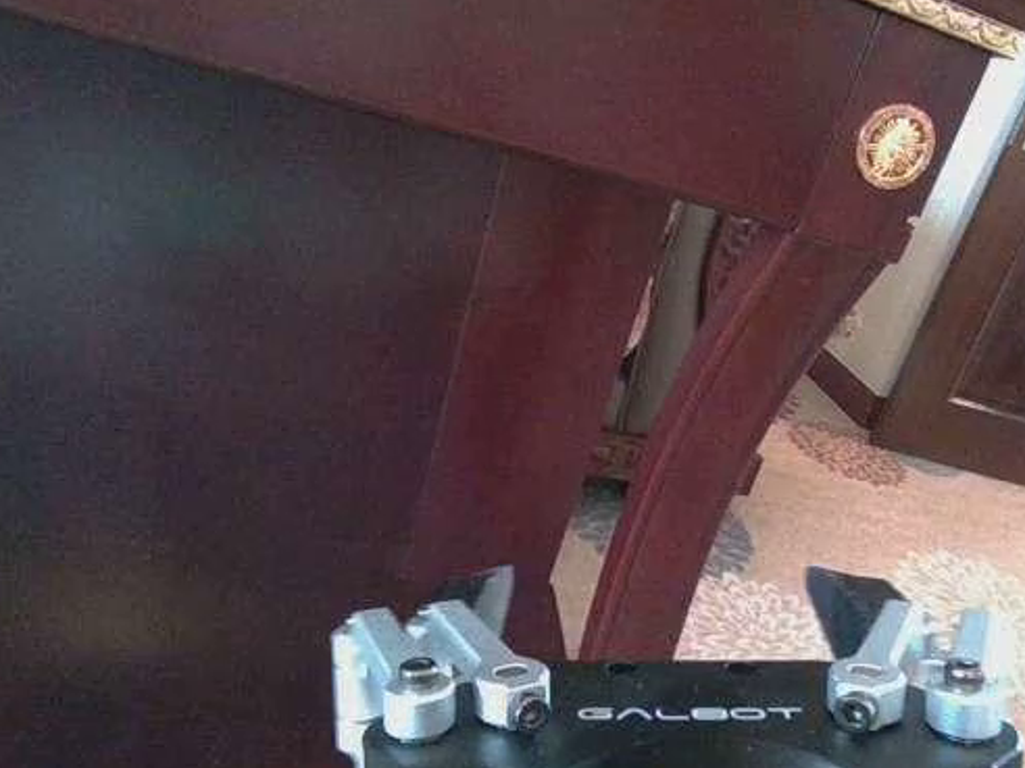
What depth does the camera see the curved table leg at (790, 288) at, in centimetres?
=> 46.4 centimetres
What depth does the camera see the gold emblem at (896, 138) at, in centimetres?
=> 41.2 centimetres
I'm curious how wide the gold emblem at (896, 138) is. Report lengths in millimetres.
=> 41 millimetres
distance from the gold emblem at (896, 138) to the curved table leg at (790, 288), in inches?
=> 3.8 inches
